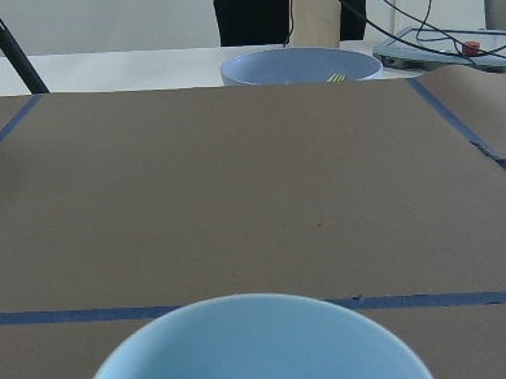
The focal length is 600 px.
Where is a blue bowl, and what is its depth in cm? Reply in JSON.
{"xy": [291, 65], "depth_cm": 80.9}
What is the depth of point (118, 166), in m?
0.467
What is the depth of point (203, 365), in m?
0.162
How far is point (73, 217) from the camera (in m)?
0.395
